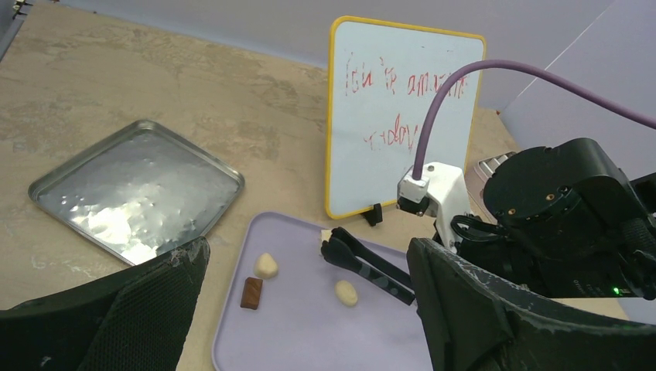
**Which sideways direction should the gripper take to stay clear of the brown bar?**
right

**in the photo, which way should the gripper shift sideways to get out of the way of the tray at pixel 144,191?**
right

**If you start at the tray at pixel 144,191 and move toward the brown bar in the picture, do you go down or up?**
down

